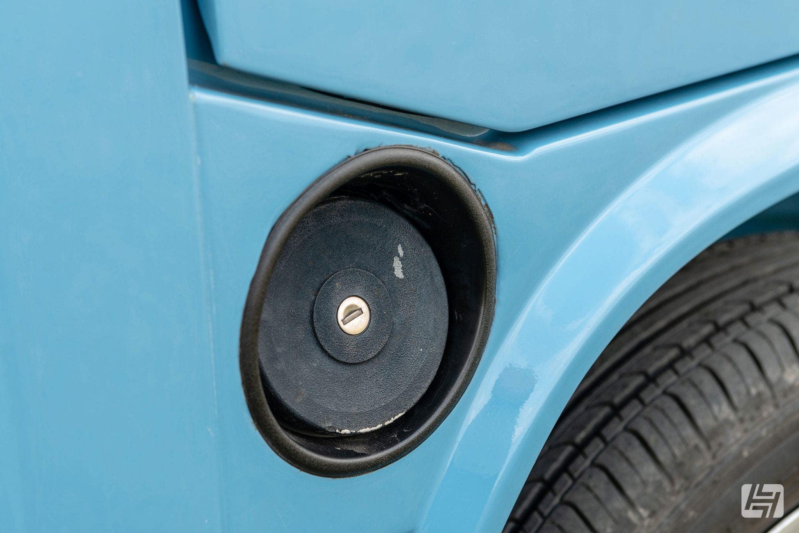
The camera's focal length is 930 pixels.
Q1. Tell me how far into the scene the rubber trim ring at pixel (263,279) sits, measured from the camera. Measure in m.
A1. Around 0.323 metres

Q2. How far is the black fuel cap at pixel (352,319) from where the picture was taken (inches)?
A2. Around 13.9 inches

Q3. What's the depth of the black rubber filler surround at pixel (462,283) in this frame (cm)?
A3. Around 37.3 centimetres

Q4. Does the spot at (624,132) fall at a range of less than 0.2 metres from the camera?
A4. No

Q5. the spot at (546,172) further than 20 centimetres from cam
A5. Yes

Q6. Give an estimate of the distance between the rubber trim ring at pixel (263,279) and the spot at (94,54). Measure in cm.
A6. Around 9.1 centimetres

